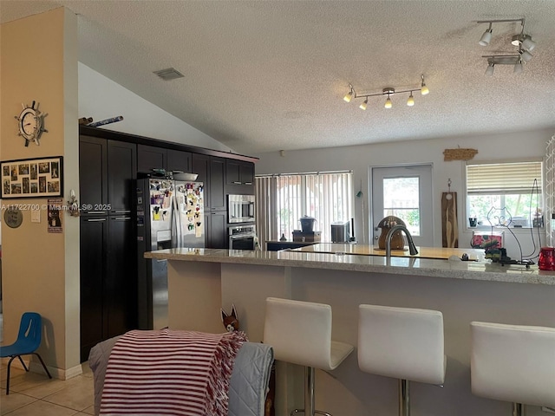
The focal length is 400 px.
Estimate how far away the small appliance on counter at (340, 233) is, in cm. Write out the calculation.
Edges: (340, 222), (340, 242)
Real size ≈ 27.5 cm
Apparent size = 242 - 222 = 20 px
Depth = focal length · real size / apparent size = 400 · 27.5 / 20 = 550.0 cm
